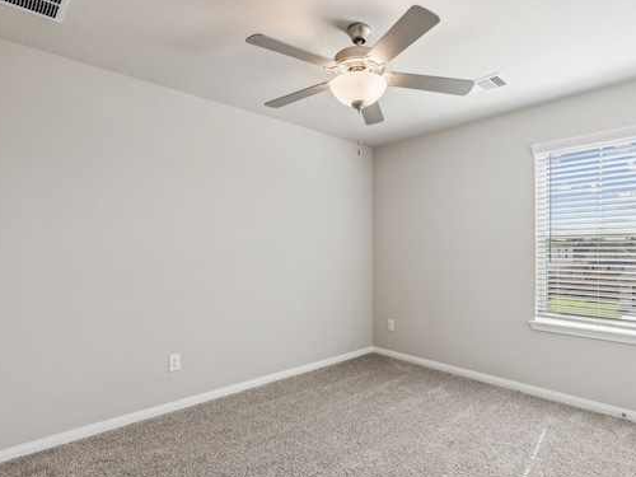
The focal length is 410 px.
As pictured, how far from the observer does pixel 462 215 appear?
3.72 m

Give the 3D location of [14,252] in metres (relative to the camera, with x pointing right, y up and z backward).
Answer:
(-1.74, -0.08, -2.49)

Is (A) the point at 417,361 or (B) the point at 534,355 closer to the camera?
(B) the point at 534,355

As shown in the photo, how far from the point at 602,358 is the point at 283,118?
10.5ft

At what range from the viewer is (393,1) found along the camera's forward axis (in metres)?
1.94

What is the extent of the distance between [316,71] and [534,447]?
2718mm

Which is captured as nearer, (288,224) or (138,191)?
(138,191)

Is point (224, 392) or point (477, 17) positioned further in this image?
point (224, 392)

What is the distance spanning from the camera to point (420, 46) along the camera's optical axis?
232 centimetres

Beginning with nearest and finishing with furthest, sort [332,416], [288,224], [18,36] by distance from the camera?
[18,36] → [332,416] → [288,224]

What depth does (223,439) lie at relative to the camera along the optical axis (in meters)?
2.59

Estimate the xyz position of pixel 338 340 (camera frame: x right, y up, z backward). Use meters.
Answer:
(0.23, -1.06, -4.23)

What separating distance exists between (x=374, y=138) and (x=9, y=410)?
3.54m

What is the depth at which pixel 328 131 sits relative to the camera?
404 cm

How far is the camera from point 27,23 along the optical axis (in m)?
2.29

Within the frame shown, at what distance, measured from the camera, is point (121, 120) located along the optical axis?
2891mm

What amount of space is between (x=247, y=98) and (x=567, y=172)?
2.56m

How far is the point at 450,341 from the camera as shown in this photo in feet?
12.5

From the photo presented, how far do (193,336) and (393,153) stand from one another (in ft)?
8.83

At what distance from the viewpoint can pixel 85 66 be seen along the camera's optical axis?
2747 millimetres

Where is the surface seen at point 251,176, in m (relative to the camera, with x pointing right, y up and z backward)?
(-0.56, 0.53, -3.56)

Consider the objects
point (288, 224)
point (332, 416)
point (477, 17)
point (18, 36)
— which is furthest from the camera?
point (288, 224)

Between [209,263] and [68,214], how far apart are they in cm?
100
